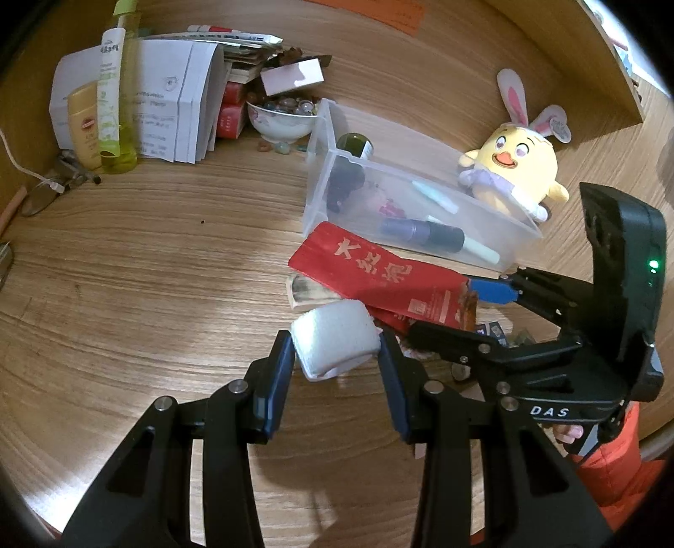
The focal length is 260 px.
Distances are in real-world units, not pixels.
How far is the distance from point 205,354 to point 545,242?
527mm

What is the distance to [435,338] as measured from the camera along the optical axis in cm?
13.6

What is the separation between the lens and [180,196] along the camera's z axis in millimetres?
194

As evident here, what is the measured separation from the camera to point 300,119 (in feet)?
0.86

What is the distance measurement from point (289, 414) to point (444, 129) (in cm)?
47.6

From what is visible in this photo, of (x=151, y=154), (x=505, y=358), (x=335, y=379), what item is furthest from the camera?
(x=151, y=154)

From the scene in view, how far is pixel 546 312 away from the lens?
13.6 centimetres

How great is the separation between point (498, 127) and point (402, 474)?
0.55 metres

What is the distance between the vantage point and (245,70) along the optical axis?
0.665 feet

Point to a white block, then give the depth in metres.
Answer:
(333, 337), 0.102 metres

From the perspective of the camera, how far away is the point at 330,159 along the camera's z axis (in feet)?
0.51

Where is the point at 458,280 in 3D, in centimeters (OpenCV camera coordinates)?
(9.1, 0.6, 17.7)

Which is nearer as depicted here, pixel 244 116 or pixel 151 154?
pixel 151 154

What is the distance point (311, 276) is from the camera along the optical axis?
166 mm

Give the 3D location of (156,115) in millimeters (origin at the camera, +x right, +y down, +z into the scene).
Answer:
(-180, -157, 176)

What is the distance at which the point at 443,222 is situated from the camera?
210 mm

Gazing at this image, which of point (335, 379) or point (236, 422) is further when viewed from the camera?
point (335, 379)

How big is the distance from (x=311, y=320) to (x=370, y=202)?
4.56 inches
